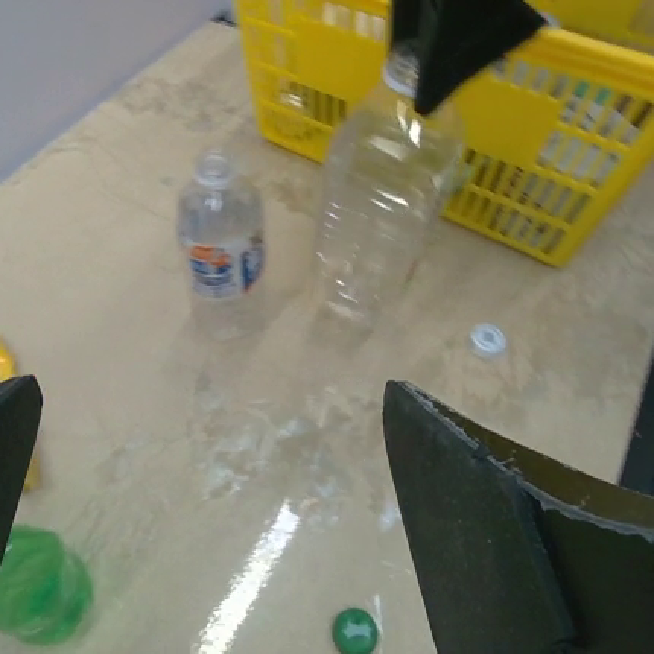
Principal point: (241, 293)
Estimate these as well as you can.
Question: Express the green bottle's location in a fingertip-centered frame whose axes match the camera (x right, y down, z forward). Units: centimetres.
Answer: (-10.7, 14.8, 19.5)

